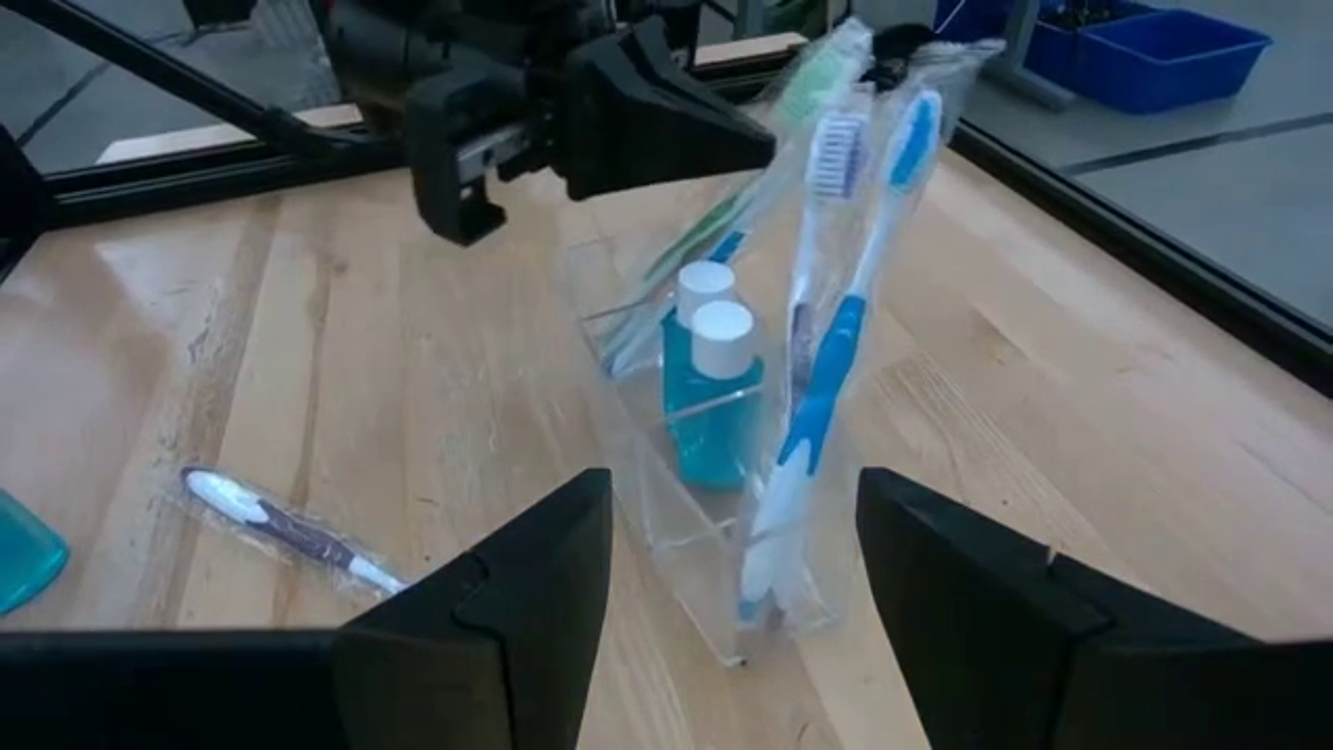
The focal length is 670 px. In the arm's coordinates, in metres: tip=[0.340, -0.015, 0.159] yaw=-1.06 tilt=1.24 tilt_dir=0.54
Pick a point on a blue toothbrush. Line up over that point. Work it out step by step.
Blue toothbrush: pixel (913, 144)
Where the gripper would land: below the picture
Error right in the picture ≈ 0.064 m
Error up in the picture ≈ 0.128 m
Picture right, in the arm's axes = (cos(yaw), sin(yaw)) = (cos(-1.06), sin(-1.06)) = (0.489, -0.872)
Picture up, in the arm's axes = (-sin(yaw), cos(yaw)) = (0.872, 0.489)
Move = error right · picture right + error up · picture up = 0.064 · (0.489, -0.872) + 0.128 · (0.872, 0.489) = (0.143, 0.007) m
New position = tip + move = (0.340, -0.015) + (0.143, 0.007) = (0.483, -0.008) m
Length of the move = √(0.143² + 0.007²) = 0.143 m
Already lined up (within 0.02 m)? 0.143 ≥ 0.02, so no
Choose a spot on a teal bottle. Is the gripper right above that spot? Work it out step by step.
Teal bottle: pixel (34, 553)
Where the gripper would land: below the picture
Error right in the picture ≈ -0.298 m
Error up in the picture ≈ 0.099 m
Picture right, in the arm's axes = (cos(yaw), sin(yaw)) = (cos(-1.06), sin(-1.06)) = (0.489, -0.872)
Picture up, in the arm's axes = (-sin(yaw), cos(yaw)) = (0.872, 0.489)
Move = error right · picture right + error up · picture up = -0.298 · (0.489, -0.872) + 0.099 · (0.872, 0.489) = (-0.059, 0.308) m
New position = tip + move = (0.340, -0.015) + (-0.059, 0.308) = (0.281, 0.293) m
Length of the move = √((-0.059)² + 0.308²) = 0.314 m
Lined up (within 0.02 m)? 0.314 ≥ 0.02, so no
